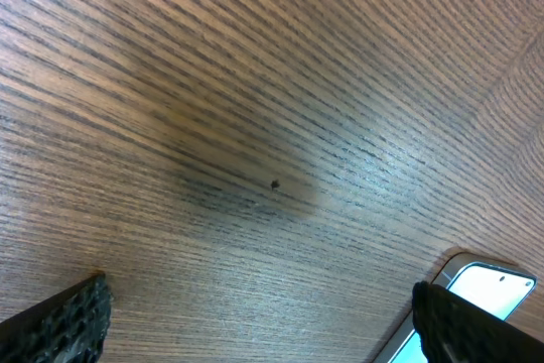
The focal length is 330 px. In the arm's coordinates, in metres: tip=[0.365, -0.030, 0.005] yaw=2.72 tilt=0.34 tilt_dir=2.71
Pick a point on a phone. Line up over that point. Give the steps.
Phone: at (491, 282)
Spot straight below the gripper: (247, 258)
Gap right in the picture: about 0.123 m
Gap up in the picture: about -0.041 m
Picture right, in the arm's axes = (cos(yaw), sin(yaw)) = (cos(2.72), sin(2.72)) = (-0.912, 0.409)
Picture up, in the arm's axes = (-sin(yaw), cos(yaw)) = (-0.409, -0.912)
Move = gap right * picture right + gap up * picture up = 0.123 * (-0.912, 0.409) + (-0.041) * (-0.409, -0.912) = (-0.095, 0.088) m
Target = tip + move = (0.365, -0.030) + (-0.095, 0.088) = (0.270, 0.058) m
Distance to move = sqrt((-0.095)^2 + 0.088^2) = 0.129 m
Lined up before moving (within 0.02 m)? 0.129 >= 0.02, so no
